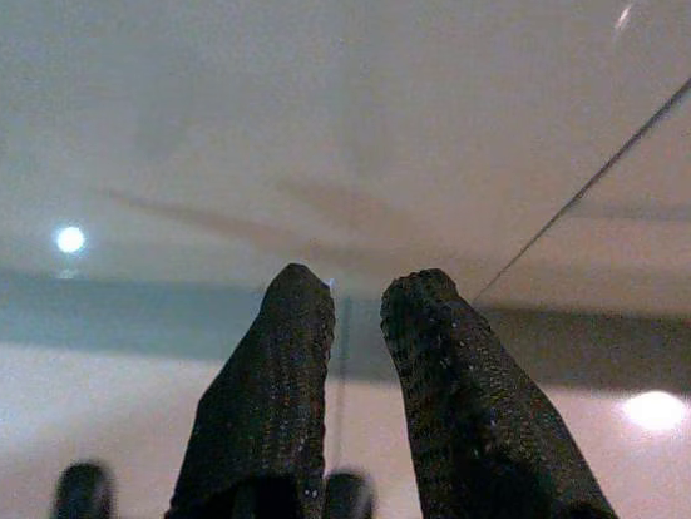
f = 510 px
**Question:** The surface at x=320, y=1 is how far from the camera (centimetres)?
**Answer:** Around 17.7 cm.

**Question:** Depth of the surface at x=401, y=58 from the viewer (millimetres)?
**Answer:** Depth: 201 mm.

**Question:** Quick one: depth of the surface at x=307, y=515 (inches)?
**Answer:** Its depth is about 2.4 in.

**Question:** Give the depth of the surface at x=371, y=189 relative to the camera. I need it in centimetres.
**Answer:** Estimated at 33.3 cm.

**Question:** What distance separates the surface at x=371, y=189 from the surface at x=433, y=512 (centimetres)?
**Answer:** Somewhere around 27.3 cm.

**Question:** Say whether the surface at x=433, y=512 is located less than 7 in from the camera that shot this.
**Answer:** Yes.

